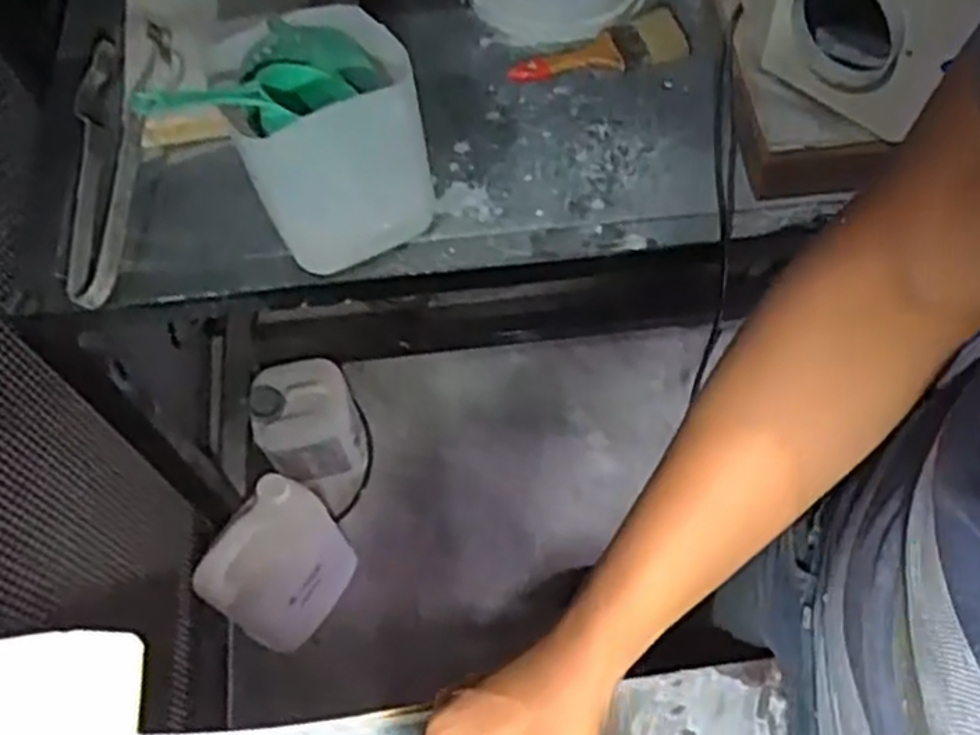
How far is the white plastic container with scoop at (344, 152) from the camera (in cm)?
79.6
